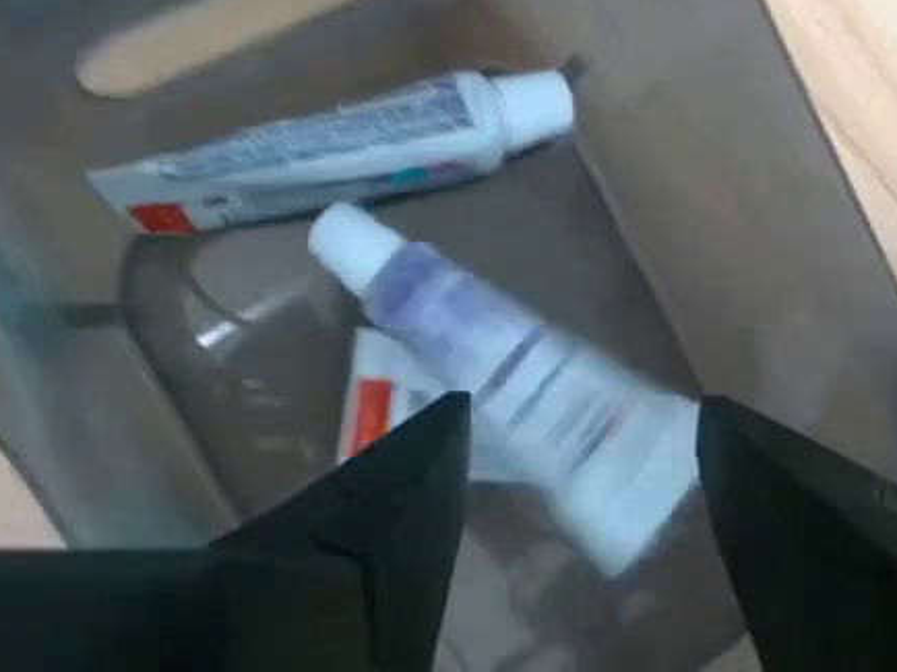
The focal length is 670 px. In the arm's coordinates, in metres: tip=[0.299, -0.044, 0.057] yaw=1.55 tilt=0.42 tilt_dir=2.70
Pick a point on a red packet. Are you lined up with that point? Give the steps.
Red packet: pixel (364, 414)
Spot straight below the gripper: (543, 391)
Offset right in the picture ≈ -0.041 m
Offset up in the picture ≈ -0.005 m
Picture right, in the arm's axes = (cos(yaw), sin(yaw)) = (cos(1.55), sin(1.55)) = (0.021, 1.000)
Picture up, in the arm's axes = (-sin(yaw), cos(yaw)) = (-1.000, 0.021)
Move = offset right × picture right + offset up × picture up = -0.041 × (0.021, 1.000) + (-0.005) × (-1.000, 0.021) = (0.004, -0.041) m
Goal = tip + move = (0.299, -0.044) + (0.004, -0.041) = (0.303, -0.085) m
Length of the move = √(0.004² + (-0.041)²) = 0.041 m
Lined up (within 0.02 m)? 0.041 ≥ 0.02, so no
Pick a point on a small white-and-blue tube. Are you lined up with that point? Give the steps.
Small white-and-blue tube: pixel (497, 375)
Spot straight below the gripper: (543, 391)
Offset right in the picture ≈ -0.011 m
Offset up in the picture ≈ 0.004 m
Picture right, in the arm's axes = (cos(yaw), sin(yaw)) = (cos(1.55), sin(1.55)) = (0.021, 1.000)
Picture up, in the arm's axes = (-sin(yaw), cos(yaw)) = (-1.000, 0.021)
Move = offset right × picture right + offset up × picture up = -0.011 × (0.021, 1.000) + 0.004 × (-1.000, 0.021) = (-0.004, -0.011) m
Goal = tip + move = (0.299, -0.044) + (-0.004, -0.011) = (0.295, -0.055) m
Length of the move = √((-0.004)² + (-0.011)²) = 0.012 m
Lined up (within 0.02 m)? 0.012 < 0.02, so yes
